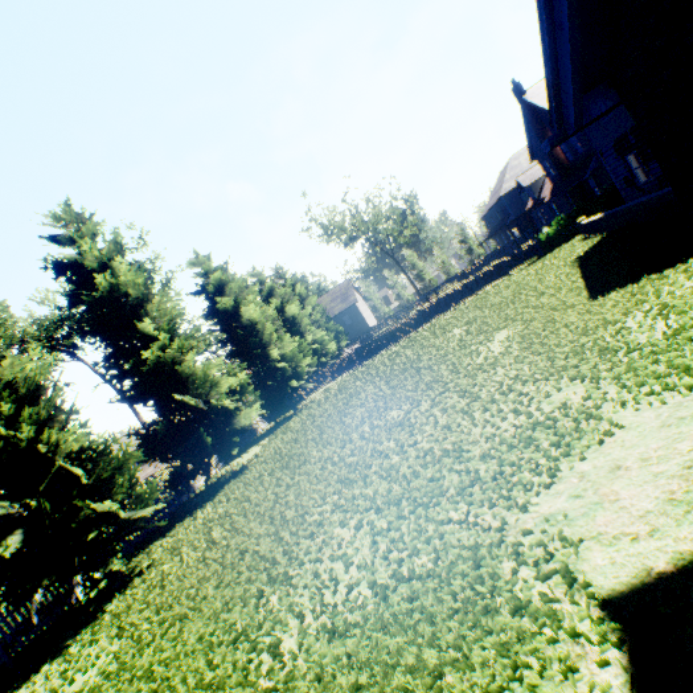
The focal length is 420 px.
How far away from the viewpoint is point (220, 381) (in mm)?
19093

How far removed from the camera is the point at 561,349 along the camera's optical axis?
8.21m

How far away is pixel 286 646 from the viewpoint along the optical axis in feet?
15.9

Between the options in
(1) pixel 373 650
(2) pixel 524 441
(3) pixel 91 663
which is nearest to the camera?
(1) pixel 373 650

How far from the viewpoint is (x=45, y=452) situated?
38.5 ft

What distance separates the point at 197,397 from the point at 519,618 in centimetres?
1669

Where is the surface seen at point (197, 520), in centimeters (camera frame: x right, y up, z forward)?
(-483, -570, 1409)

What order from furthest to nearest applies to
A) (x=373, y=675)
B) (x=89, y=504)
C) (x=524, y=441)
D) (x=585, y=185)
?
(x=585, y=185) > (x=89, y=504) > (x=524, y=441) > (x=373, y=675)

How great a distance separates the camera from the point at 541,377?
751 cm

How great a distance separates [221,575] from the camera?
8.11m

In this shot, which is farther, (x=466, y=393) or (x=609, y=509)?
(x=466, y=393)

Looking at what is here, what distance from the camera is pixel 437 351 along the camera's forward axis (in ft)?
56.1

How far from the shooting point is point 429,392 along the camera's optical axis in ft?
37.7

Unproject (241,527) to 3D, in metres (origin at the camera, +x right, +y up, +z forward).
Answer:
(-2.44, -4.24, 10.04)

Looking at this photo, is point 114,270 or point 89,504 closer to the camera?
point 89,504

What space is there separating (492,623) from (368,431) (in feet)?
27.4

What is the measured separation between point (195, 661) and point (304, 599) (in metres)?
1.77

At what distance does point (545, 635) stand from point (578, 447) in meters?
2.43

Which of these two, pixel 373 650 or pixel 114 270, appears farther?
pixel 114 270

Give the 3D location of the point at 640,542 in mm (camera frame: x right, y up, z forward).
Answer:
(2323, -1553, 3208)

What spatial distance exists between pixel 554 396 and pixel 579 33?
4798 mm

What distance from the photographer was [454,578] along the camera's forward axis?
4082mm

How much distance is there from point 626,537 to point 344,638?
9.31 feet
